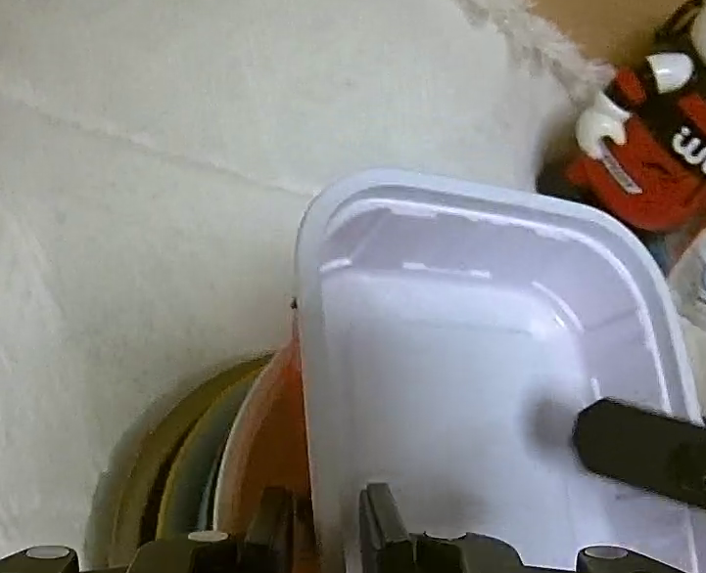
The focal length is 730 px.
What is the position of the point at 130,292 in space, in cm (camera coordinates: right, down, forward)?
(-10.2, 0.2, 32.6)

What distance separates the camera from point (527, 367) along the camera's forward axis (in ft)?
0.670

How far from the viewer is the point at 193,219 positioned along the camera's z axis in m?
0.362

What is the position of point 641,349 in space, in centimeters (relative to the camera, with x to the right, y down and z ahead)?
(8.1, 1.7, 19.4)

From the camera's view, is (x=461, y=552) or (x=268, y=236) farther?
(x=268, y=236)

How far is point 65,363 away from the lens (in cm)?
29.3

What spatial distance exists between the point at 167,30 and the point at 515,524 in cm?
31.1

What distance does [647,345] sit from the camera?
19.3 cm

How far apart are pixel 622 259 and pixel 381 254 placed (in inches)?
2.74

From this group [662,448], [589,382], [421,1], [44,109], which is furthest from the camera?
[421,1]

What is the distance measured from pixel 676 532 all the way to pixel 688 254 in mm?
352

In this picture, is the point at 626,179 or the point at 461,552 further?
the point at 626,179

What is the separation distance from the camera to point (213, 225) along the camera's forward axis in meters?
0.367

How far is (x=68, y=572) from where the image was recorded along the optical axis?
3.33 inches

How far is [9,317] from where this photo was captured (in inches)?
11.32

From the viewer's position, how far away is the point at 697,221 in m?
0.472

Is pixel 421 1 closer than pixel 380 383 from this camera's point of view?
No

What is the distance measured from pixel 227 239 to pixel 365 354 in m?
0.195

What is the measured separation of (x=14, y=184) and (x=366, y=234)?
20.3 cm

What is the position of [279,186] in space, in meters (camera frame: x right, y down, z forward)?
(-0.040, -0.055, 0.398)

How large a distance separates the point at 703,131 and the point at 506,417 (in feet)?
0.999

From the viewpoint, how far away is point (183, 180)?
369 millimetres

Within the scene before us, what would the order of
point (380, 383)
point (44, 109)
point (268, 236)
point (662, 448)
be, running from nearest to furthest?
point (662, 448) → point (380, 383) → point (44, 109) → point (268, 236)
